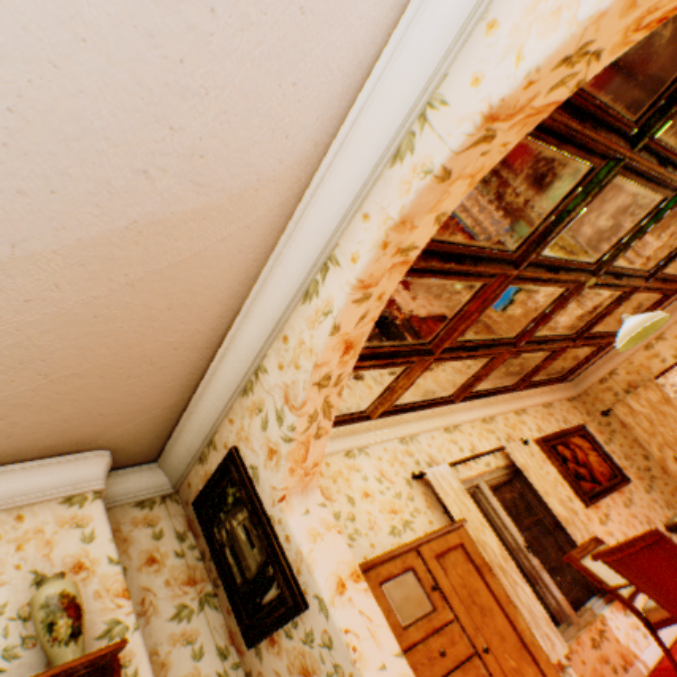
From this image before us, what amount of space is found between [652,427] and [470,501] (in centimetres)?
407

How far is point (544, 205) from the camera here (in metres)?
3.53

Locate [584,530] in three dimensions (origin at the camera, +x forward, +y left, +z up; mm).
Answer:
(5921, -2758, -2194)

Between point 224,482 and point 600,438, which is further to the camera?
point 600,438

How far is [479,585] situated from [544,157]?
2930 mm

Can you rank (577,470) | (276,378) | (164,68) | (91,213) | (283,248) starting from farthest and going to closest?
(577,470) → (276,378) → (283,248) → (91,213) → (164,68)

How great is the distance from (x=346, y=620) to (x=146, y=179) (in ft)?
7.30

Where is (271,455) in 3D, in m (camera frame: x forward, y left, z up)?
(2.80, 0.38, -0.66)

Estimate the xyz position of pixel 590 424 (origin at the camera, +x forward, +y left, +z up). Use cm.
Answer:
(811, -383, -134)

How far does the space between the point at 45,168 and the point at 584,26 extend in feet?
5.70

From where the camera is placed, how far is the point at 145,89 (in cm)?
164

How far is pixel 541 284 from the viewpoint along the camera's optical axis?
4544 millimetres

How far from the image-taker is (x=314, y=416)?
2.71 metres

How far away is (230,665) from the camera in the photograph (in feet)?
10.1

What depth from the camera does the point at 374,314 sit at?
100 inches

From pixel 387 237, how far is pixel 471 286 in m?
1.94

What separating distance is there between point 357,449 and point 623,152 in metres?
3.21

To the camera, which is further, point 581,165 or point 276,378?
point 581,165

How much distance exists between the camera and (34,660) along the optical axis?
232 centimetres

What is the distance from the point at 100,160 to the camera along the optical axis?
5.69ft

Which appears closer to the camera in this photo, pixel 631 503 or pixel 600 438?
pixel 631 503

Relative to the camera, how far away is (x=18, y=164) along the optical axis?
1.60 metres

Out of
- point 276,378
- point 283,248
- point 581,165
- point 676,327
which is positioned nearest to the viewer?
point 283,248
